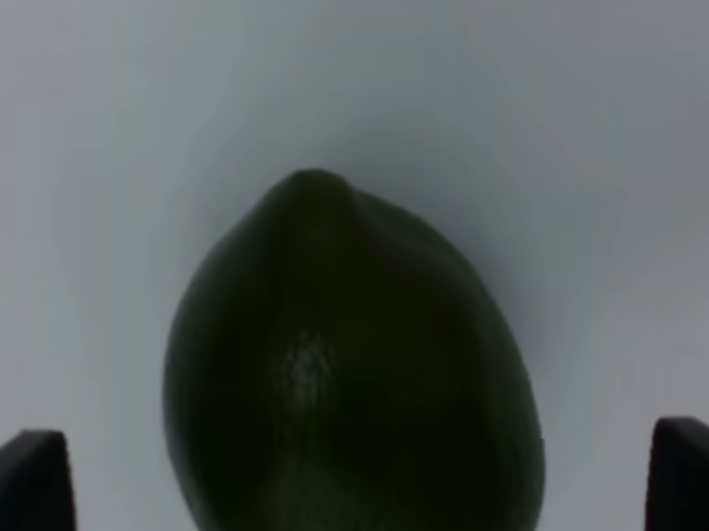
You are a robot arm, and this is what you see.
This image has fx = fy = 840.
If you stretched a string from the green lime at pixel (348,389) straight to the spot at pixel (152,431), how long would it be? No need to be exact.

~9 cm.

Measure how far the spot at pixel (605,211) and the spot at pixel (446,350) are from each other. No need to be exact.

~7 cm.

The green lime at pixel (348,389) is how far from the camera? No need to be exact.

~12 cm.

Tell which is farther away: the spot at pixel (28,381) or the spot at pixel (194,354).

The spot at pixel (28,381).

